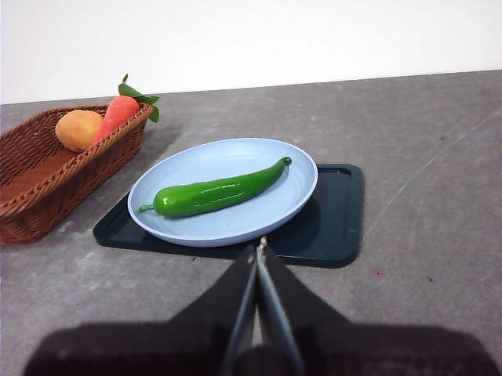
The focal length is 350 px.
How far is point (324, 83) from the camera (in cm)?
71.5
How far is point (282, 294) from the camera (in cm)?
9.2
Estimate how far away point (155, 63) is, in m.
0.771
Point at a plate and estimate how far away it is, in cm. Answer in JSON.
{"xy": [225, 158], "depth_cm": 45.1}
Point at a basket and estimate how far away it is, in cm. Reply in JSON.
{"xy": [45, 179], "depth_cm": 34.8}
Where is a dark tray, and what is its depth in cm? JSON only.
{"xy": [321, 236], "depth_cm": 32.1}
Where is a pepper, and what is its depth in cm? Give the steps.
Pixel: (187, 200)
Opposite edges: (140, 212), (280, 175)
Size in pixels = √((280 - 140)² + (212 - 175)²) = 145 px
True size ≈ 15.3 cm
Depth = focal length · true size / size in pixels = 350 · 15.3 / 145 = 36.9 cm
